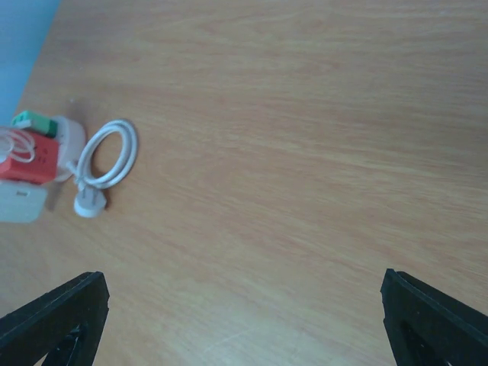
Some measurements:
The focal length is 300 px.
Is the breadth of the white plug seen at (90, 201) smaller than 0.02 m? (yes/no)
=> No
